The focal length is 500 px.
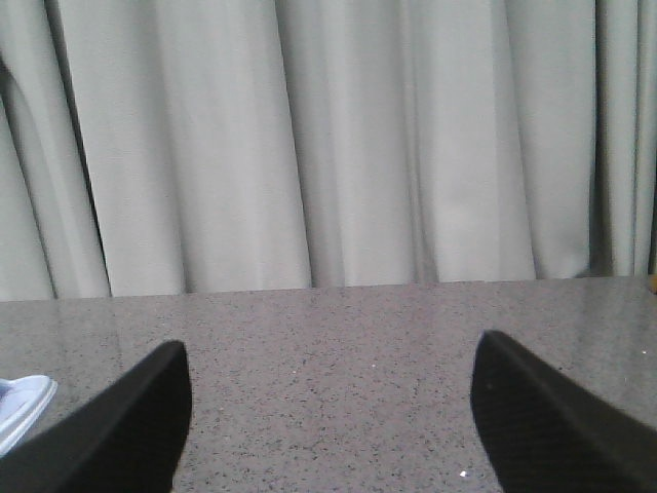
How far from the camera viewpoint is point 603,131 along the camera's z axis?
64.9 centimetres

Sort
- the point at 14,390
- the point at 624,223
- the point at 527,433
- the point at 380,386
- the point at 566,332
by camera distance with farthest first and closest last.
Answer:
the point at 624,223, the point at 566,332, the point at 380,386, the point at 14,390, the point at 527,433

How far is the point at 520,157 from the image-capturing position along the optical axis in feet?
2.094

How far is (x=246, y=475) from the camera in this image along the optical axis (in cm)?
34.5

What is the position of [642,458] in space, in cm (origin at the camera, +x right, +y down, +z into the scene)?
(4.1, 2.9, 6.6)

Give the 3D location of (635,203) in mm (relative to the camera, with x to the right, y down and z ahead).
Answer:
(396, -42, 662)

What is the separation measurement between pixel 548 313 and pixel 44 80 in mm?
641

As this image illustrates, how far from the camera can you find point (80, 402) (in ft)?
1.448

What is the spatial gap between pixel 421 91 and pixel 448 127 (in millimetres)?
56

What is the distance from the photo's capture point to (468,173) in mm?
632

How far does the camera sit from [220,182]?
26.29 inches

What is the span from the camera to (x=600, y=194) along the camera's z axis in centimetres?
67.9

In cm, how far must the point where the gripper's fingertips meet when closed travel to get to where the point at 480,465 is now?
27.6

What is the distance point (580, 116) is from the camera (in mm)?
635

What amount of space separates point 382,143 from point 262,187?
0.529 feet

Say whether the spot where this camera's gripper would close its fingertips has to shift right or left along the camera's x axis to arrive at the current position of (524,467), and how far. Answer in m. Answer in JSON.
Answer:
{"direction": "right", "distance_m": 0.034}

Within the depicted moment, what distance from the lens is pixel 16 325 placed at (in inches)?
23.66

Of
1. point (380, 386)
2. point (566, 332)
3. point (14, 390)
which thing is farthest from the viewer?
point (566, 332)

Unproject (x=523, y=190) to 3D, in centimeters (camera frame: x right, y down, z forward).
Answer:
(24.5, -5.8, 64.8)

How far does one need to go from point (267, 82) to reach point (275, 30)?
6.3cm

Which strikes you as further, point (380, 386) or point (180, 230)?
point (180, 230)

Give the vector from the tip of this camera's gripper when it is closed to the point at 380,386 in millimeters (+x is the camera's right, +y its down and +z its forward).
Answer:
(41, 100, 323)

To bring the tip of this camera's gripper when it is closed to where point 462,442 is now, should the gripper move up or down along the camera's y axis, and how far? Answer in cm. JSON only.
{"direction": "down", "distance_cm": 11.7}

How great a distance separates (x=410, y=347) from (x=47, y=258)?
49.6cm

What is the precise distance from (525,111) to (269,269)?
38.2 centimetres

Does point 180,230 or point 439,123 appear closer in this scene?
point 439,123

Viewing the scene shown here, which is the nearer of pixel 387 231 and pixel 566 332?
pixel 566 332
